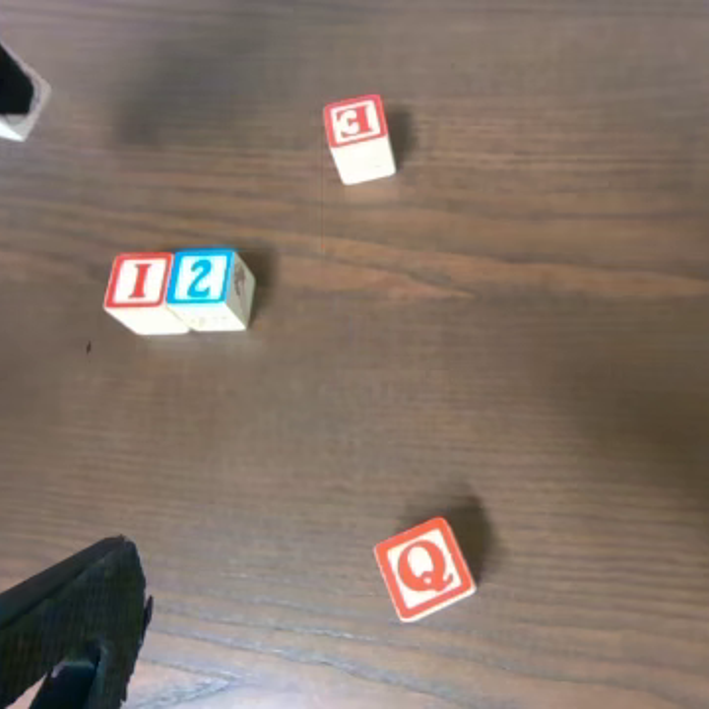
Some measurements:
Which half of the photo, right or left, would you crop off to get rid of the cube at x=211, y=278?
Left
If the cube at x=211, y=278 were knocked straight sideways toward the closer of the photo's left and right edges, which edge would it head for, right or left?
Left
